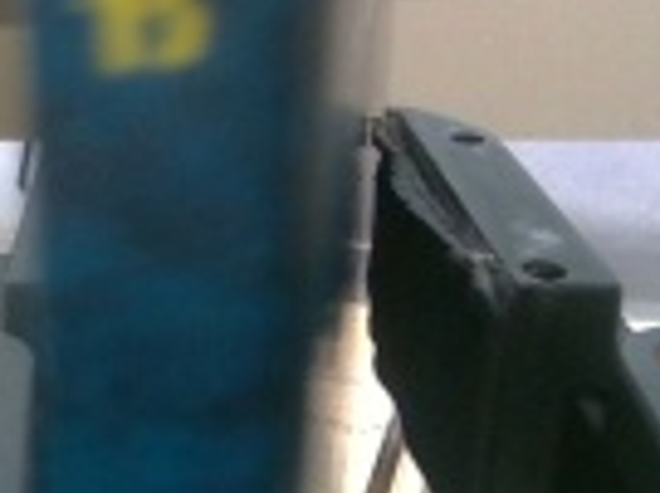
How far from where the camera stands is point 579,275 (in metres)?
0.08

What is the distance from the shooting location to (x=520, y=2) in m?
1.53

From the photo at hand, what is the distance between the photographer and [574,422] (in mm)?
83

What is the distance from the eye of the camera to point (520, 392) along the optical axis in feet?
0.27

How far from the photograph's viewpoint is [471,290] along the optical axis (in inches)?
3.31

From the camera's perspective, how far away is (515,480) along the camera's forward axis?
0.281 feet
